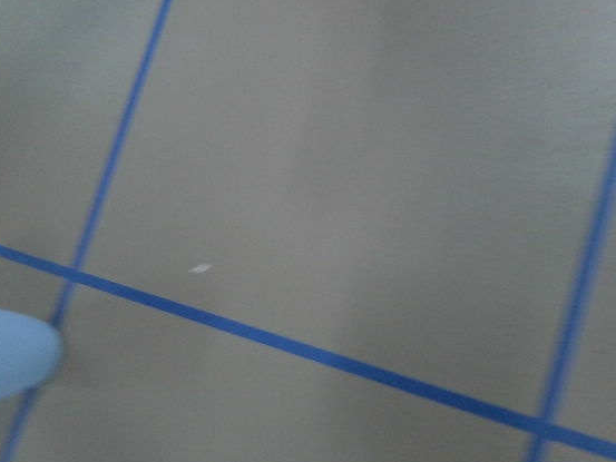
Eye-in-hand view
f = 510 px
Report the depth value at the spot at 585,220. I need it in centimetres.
34.2cm

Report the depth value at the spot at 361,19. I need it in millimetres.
417mm

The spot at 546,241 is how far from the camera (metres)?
0.346m

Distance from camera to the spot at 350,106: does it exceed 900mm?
No

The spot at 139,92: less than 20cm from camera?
No

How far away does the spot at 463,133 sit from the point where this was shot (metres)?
0.376m

